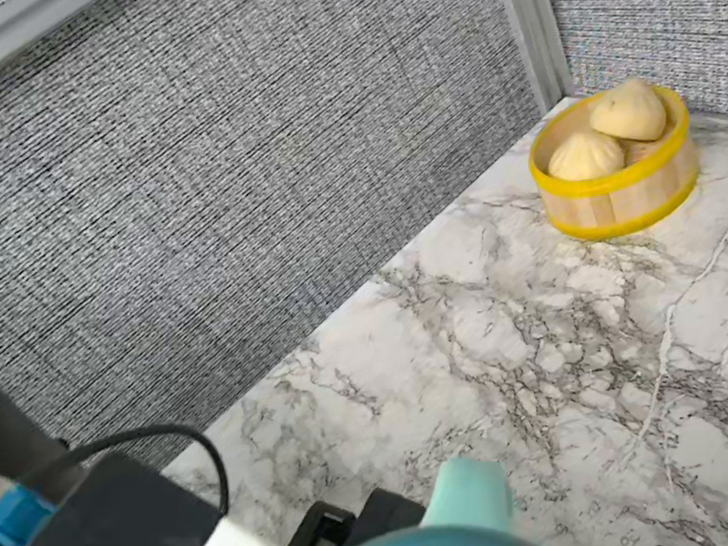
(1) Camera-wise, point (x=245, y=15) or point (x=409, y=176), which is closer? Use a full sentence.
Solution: Between point (x=245, y=15) and point (x=409, y=176), the one closer to the camera is point (x=245, y=15).
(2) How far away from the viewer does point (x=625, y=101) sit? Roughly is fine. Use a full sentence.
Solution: The range from the camera to point (x=625, y=101) is 620 mm.
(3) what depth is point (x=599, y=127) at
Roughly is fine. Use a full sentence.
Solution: Looking through the camera, point (x=599, y=127) is about 635 mm away.
